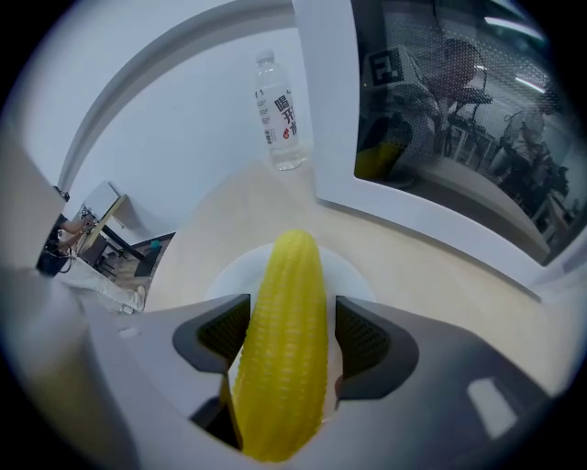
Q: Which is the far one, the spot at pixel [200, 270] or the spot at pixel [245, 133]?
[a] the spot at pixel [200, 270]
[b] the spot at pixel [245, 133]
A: b
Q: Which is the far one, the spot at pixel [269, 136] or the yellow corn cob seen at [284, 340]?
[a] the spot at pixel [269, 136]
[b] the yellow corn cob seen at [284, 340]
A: a
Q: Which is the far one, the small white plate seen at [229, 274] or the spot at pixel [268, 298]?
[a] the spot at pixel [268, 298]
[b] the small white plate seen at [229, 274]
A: b
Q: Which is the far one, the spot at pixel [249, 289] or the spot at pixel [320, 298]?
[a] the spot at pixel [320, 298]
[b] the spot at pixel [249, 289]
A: b
